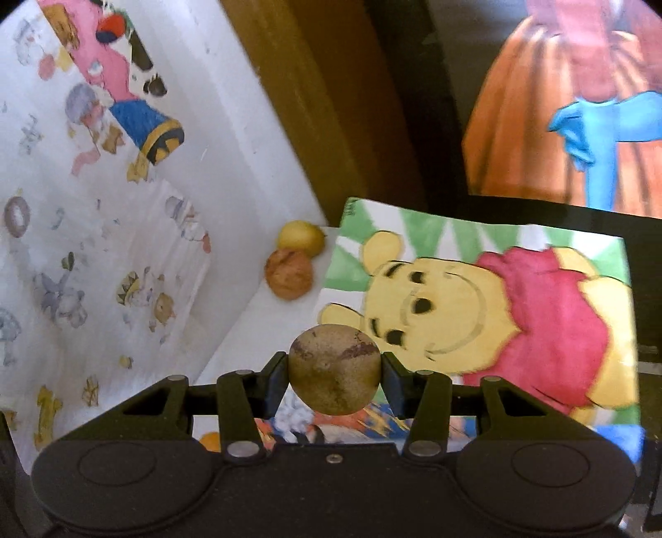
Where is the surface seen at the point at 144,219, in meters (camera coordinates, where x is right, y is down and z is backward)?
(-0.188, -0.066, -0.261)

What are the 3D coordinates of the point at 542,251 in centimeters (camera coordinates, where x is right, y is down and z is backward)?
(24.0, -4.0, -29.8)

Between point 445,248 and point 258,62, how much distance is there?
1.029 feet

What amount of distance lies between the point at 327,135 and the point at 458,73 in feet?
0.838

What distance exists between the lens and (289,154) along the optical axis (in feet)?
1.257

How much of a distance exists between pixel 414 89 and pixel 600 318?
17.18 inches

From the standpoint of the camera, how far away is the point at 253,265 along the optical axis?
42.8 cm

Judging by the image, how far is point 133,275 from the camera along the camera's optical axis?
25.6cm

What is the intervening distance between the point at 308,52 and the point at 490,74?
0.948 ft

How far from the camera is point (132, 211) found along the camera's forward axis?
24.8 cm

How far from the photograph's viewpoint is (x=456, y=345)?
0.925 feet

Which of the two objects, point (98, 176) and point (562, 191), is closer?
point (98, 176)

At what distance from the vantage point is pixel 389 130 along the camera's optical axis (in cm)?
43.9

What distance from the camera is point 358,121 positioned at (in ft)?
1.176

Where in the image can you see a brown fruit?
(334, 368)

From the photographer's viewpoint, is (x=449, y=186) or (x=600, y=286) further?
(x=449, y=186)

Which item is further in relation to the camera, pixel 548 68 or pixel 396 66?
pixel 396 66

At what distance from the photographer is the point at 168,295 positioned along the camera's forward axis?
0.295 metres
